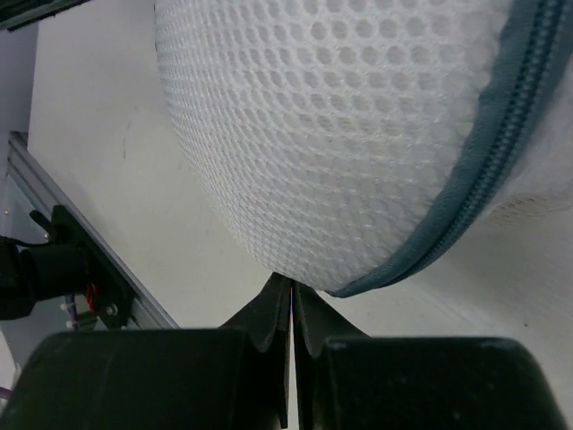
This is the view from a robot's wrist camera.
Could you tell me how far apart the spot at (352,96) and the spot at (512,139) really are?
Approximately 2.6 centimeters.
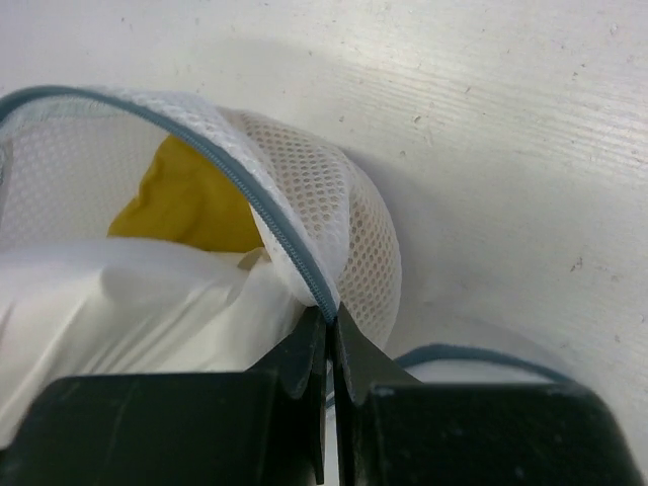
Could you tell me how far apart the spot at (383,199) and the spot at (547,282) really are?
Approximately 9.0 centimeters.
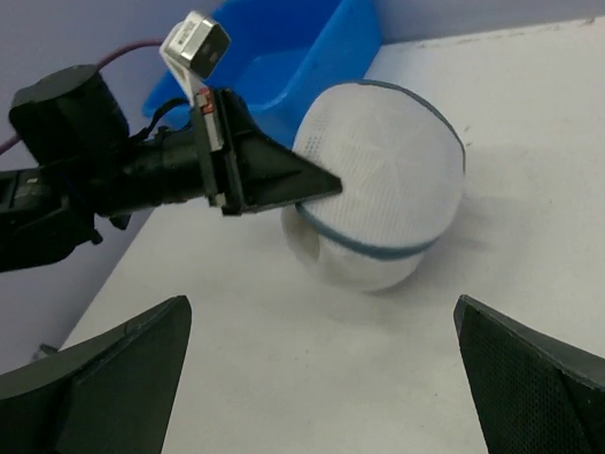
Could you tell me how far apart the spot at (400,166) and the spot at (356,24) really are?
Approximately 37.7 centimeters.
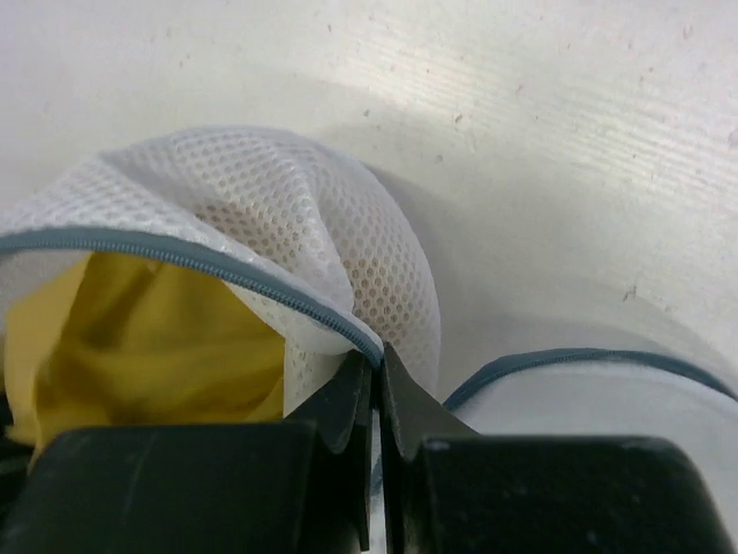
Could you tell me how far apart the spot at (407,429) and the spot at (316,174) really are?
Approximately 8.8 centimeters.
